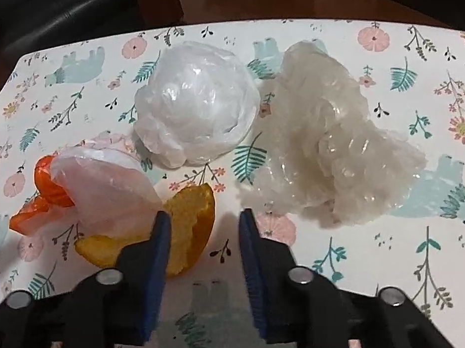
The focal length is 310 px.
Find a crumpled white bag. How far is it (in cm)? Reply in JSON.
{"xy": [198, 104], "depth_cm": 12.4}
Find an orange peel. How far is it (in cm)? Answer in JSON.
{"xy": [193, 228], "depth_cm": 11.7}
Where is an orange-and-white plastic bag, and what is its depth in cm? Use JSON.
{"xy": [104, 188], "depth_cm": 12.0}
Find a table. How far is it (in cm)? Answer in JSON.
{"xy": [457, 253], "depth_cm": 9.6}
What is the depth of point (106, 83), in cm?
22.9
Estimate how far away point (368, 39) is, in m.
0.178
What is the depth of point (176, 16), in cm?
121.8
